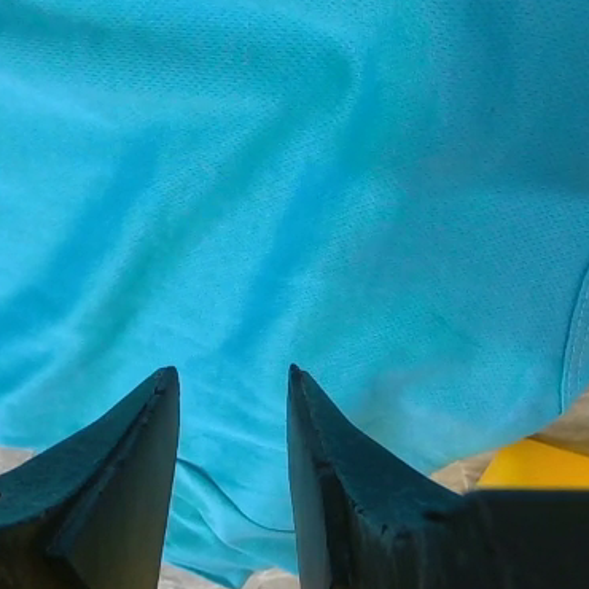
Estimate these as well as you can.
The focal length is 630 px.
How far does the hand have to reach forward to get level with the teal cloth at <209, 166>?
Roughly 0.081 m ahead of the tips.
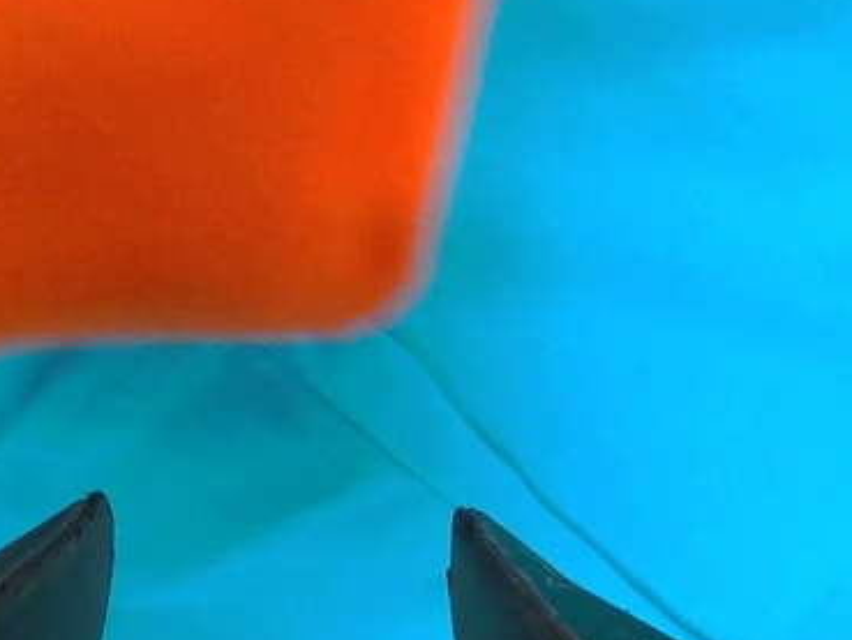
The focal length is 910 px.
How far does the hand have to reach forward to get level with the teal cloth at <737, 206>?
Roughly 0.101 m ahead of the tips.
